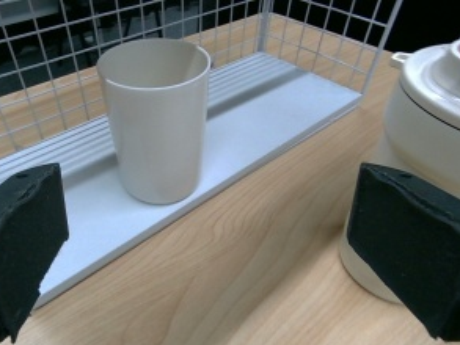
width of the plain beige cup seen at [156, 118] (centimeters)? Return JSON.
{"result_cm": 6.7}
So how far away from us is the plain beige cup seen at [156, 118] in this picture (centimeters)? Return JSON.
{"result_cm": 20.7}
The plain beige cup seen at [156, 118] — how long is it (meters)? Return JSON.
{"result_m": 0.117}
